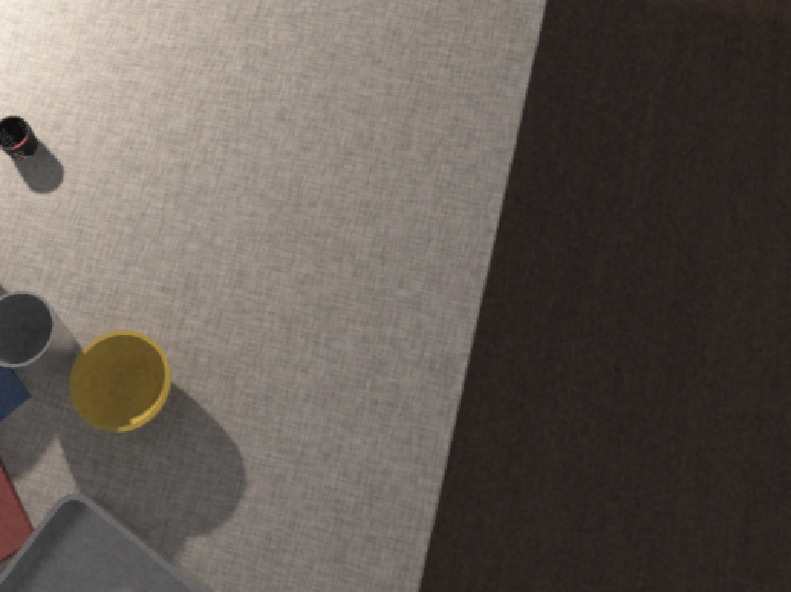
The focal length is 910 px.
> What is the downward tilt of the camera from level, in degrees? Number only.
74
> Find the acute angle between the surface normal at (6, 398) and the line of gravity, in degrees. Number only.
19
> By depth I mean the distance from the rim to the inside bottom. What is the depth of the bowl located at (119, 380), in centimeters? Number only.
4.6
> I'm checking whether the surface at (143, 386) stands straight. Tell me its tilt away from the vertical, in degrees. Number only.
90
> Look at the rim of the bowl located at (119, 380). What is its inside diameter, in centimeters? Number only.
9.1
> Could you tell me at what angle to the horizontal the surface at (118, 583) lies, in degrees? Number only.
0
